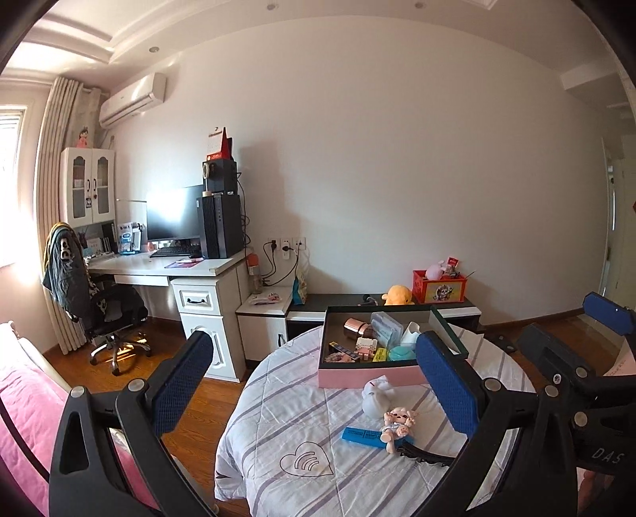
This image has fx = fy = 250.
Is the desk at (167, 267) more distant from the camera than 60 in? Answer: no
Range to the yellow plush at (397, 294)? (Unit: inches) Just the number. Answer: 52
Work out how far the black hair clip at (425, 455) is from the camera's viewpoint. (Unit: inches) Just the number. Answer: 8
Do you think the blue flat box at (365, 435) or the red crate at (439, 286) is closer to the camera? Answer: blue flat box
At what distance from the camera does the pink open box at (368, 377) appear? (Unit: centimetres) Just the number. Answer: 38
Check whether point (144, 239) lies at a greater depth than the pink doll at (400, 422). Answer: yes
